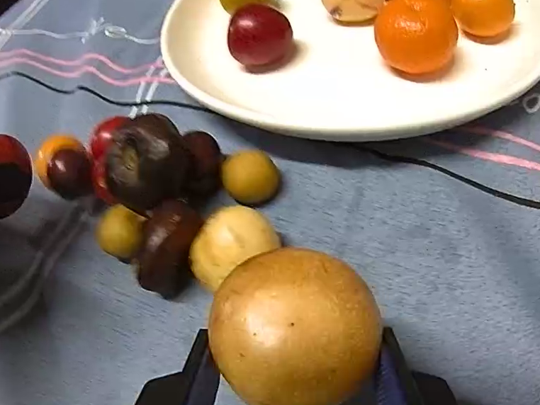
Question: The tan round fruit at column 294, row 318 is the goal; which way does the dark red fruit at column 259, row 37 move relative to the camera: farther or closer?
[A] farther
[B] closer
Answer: B

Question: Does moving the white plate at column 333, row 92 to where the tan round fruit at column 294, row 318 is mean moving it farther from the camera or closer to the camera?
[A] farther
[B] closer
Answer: B

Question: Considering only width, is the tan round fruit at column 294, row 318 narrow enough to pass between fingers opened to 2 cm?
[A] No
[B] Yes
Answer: A

